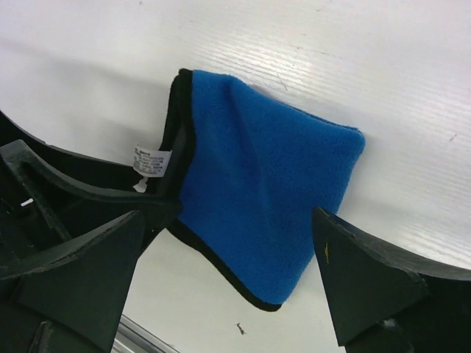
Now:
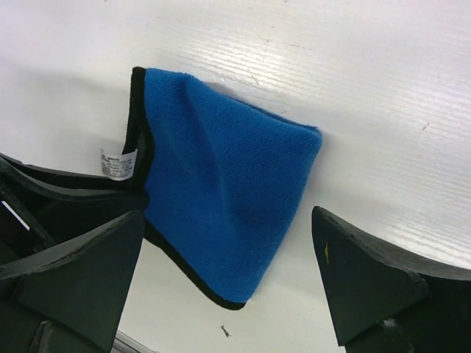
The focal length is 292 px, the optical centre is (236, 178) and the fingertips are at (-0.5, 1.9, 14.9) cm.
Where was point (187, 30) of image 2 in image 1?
[218, 35]
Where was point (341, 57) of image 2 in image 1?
[371, 67]
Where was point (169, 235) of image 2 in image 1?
[206, 237]
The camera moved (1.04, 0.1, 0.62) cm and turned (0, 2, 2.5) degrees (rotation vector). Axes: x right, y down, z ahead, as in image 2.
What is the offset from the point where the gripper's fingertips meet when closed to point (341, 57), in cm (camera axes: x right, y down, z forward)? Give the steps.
Same point in image 1: (371, 67)
Lens distortion: small
With the camera's turn undone = (371, 67) rotated by (0, -2, -2.5) degrees = (354, 63)
Shift in x = 354 − 341 = 13 px
Pixels from centre = 354 − 236 = 118 px
Depth = (focal length × move right − pixels from centre × move ahead) / shift = (292 × 1.04 − 118 × 0.62) / 13 = (303.68 − 73.16) / 13 = 230.52 / 13 = 17.7 cm
Right of the camera = (x − centre x) × depth / focal length = (341 − 236) × 17.7 / 292 = 6.4 cm
Down from the camera = (y − centre y) × depth / focal length = (57 − 178) × 17.7 / 292 = -7.3 cm
From the fingertips = (right, down, depth) − fingertips = (6.4, -7.3, 17.7) − (-0.5, 1.9, 14.9) = (6.9, -9.2, 2.8) cm
Would the fingertips close on that exact spot? no
